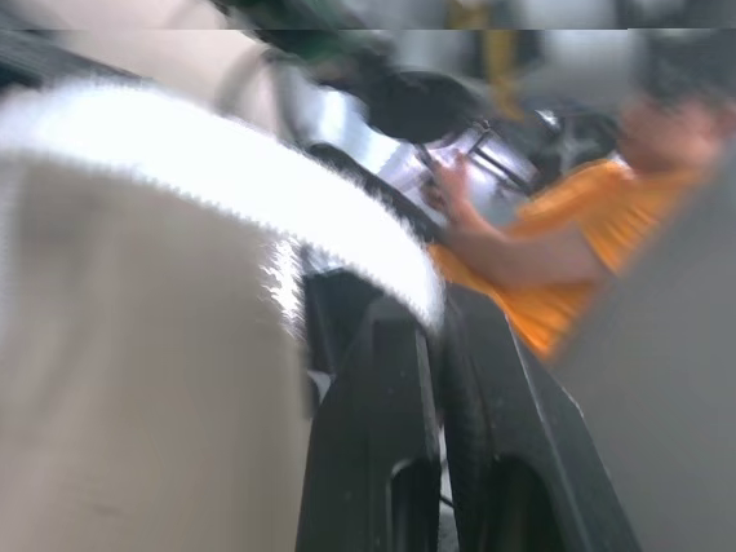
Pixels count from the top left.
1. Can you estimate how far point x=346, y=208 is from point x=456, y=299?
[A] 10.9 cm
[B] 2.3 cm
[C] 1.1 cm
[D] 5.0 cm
B
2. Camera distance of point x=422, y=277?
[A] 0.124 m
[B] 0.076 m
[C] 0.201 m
B
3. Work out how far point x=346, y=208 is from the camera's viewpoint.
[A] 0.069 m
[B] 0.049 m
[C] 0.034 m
A
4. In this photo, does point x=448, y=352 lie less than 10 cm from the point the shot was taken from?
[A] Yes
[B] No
A
